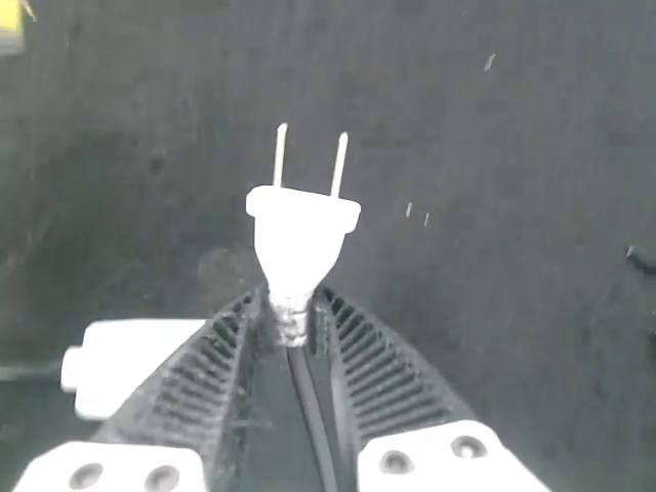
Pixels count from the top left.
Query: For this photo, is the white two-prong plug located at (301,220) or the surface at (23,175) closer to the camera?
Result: The white two-prong plug located at (301,220) is closer.
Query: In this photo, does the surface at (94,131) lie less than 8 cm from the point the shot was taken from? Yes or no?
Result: No
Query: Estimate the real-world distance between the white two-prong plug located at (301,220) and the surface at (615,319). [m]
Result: Close to 0.162 m.
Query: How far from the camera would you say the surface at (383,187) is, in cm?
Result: I'd estimate 20.2 cm.
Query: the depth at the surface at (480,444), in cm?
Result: The depth is 7.8 cm.
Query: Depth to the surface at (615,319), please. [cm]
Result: Maybe 20.1 cm.
